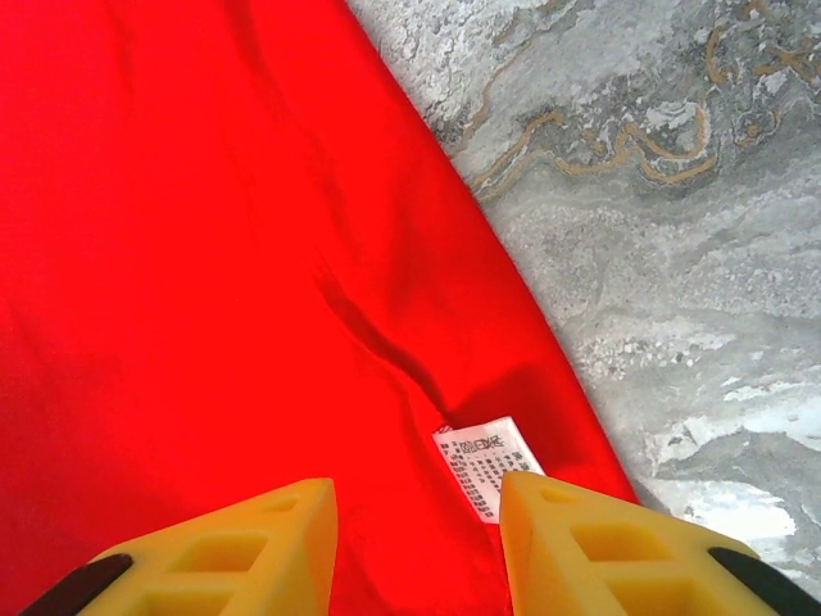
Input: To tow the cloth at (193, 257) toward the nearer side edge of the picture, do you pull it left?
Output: yes
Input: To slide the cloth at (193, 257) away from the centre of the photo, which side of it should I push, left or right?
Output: right
